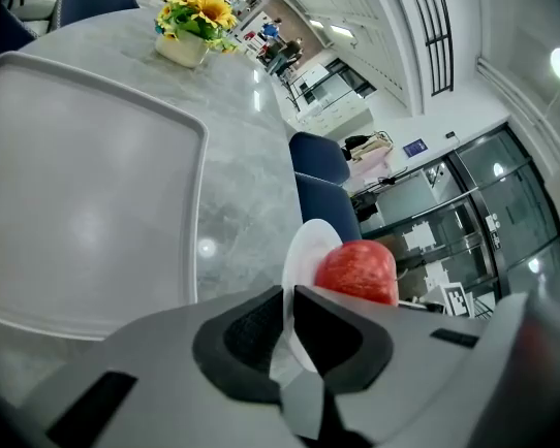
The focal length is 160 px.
1. Point 374,189 — depth in m?
around 2.790 meters
2. I need to know which is nearer the camera, point 155,123 or point 378,227.
point 155,123
3. Where along the depth axis is point 259,228, counting from the camera in m?
around 0.244 meters
4. Who's farther from the camera here, point 256,276 or point 160,212?
point 256,276
5. How far does the camera sit from point 160,137 in m?
around 0.145 meters
6. Tell me the distance between point 259,228 and point 160,212. (Unit: m)
around 0.142 meters
